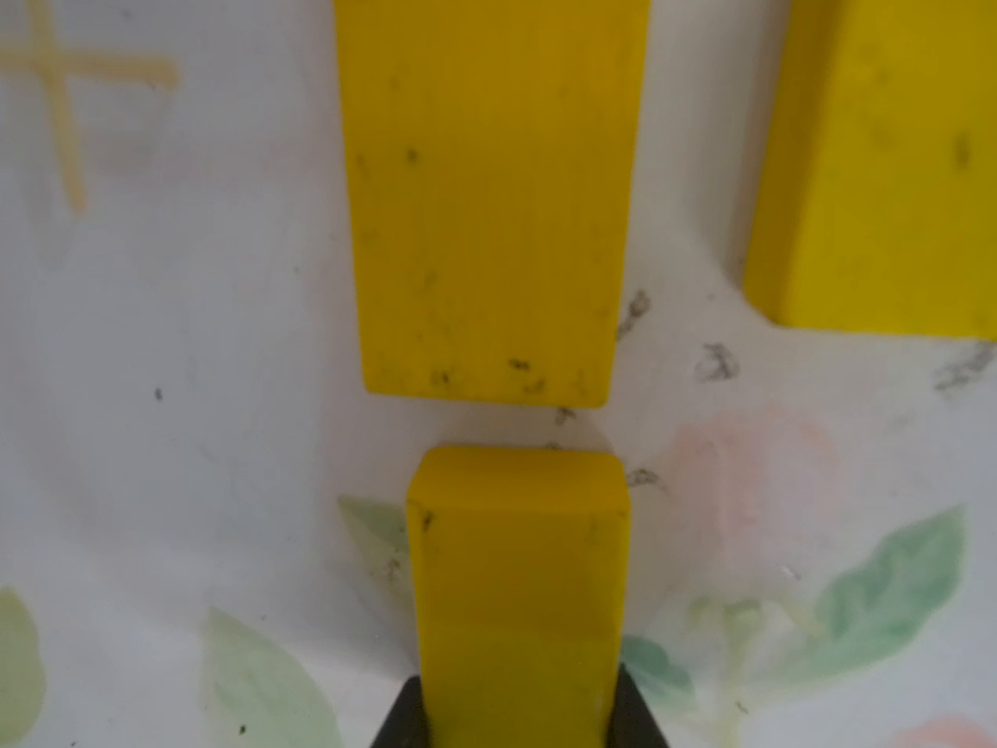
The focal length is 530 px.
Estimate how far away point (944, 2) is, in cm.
4.6
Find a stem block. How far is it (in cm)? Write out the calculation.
Pixel: (485, 175)
Edge pixels: (347, 181), (630, 181)
Size in pixels = 630 - 347 = 283 px
True size ≈ 2.9 cm
Depth = focal length · true size / size in pixels = 530 · 2.9 / 283 = 5.4 cm
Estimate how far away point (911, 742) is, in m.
0.10
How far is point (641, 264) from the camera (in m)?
0.07
